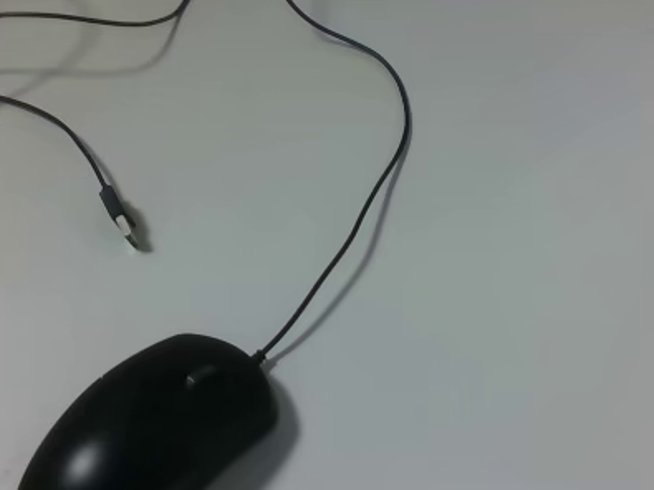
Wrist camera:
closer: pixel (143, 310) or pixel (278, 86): pixel (143, 310)
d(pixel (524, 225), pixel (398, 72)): 4.9 in
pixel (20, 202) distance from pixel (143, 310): 3.8 in
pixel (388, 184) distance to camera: 19.6 in
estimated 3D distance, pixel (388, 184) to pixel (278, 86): 3.6 in
